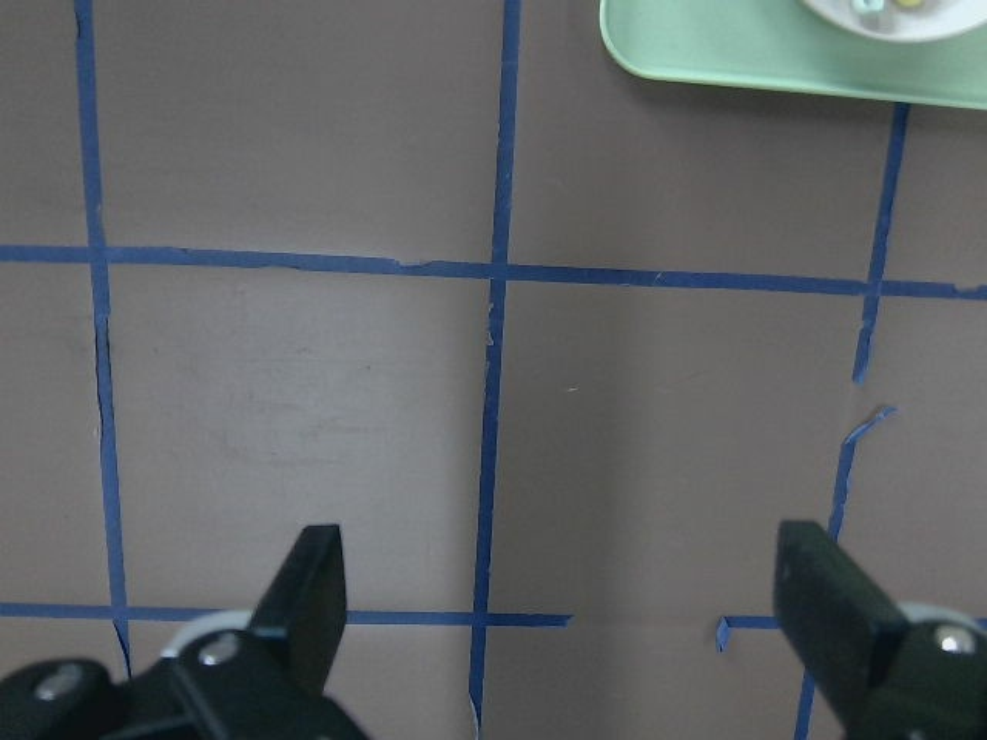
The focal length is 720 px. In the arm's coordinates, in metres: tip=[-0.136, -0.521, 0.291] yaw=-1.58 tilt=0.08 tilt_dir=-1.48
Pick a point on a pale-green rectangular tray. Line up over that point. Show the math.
Pale-green rectangular tray: pixel (773, 45)
Where the gripper would land: (499, 336)
Error right in the picture ≈ 0.163 m
Error up in the picture ≈ 0.169 m
Picture right, in the arm's axes = (cos(yaw), sin(yaw)) = (cos(-1.58), sin(-1.58)) = (-0.009, -1.000)
Picture up, in the arm's axes = (-sin(yaw), cos(yaw)) = (1.000, -0.009)
Move = error right · picture right + error up · picture up = 0.163 · (-0.009, -1.000) + 0.169 · (1.000, -0.009) = (0.168, -0.165) m
Goal = tip + move = (-0.136, -0.521) + (0.168, -0.165) = (0.032, -0.686) m
Length of the move = √(0.168² + (-0.165)²) = 0.235 m
Already lined up (within 0.02 m)? 0.235 ≥ 0.02, so no
